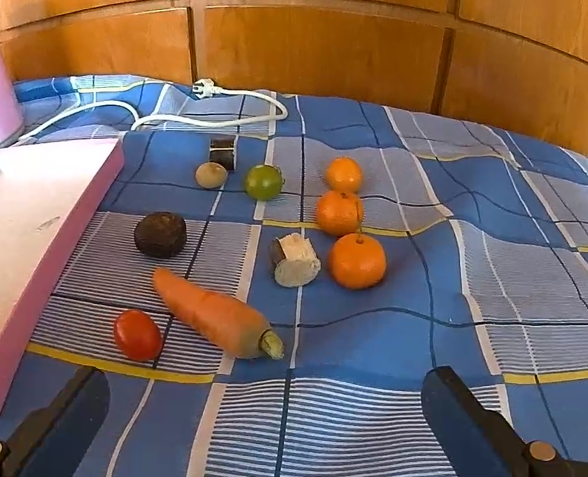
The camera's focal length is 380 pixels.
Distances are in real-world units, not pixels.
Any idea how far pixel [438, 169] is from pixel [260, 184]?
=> The real-world distance between pixel [438, 169] and pixel [260, 184] is approximately 0.216 m.
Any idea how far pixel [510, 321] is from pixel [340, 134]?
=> The real-world distance between pixel [510, 321] and pixel [340, 134] is approximately 0.297 m.
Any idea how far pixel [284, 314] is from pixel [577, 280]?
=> The real-world distance between pixel [284, 314] and pixel [577, 280] is approximately 0.278 m.
